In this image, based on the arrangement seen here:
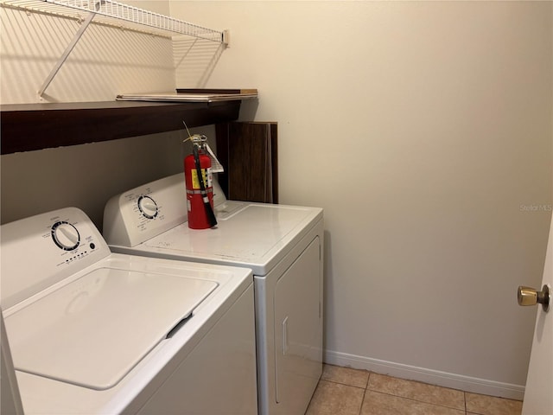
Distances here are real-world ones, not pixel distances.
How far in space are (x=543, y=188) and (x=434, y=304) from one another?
0.70m

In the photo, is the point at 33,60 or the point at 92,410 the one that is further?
the point at 33,60

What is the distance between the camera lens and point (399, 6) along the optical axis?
176cm

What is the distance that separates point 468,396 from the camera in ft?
6.65

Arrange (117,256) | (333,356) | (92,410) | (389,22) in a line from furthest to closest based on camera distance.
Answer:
(333,356)
(389,22)
(117,256)
(92,410)

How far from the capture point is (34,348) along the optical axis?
0.96 m

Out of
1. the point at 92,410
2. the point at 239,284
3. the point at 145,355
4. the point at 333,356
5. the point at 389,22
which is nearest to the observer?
the point at 92,410

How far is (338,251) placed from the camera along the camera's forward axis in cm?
212

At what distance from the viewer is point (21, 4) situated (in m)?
1.34

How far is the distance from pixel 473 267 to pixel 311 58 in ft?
3.90

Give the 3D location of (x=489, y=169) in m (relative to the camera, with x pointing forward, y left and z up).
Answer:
(1.79, -0.89, 0.16)

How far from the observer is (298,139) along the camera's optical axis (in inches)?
80.5

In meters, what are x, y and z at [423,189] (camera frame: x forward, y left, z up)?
(1.91, -0.66, 0.08)

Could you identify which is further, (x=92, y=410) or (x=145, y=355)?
(x=145, y=355)

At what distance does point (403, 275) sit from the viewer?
2043 millimetres

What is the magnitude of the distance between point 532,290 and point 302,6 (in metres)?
1.45

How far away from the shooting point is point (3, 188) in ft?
4.40

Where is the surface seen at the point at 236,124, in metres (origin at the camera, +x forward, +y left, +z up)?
(2.12, 0.20, 0.41)

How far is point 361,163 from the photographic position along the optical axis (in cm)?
197

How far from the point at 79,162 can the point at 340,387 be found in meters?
1.58

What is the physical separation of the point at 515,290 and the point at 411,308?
0.45 meters

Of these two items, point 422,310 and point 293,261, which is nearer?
point 293,261

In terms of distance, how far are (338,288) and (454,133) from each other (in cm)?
92
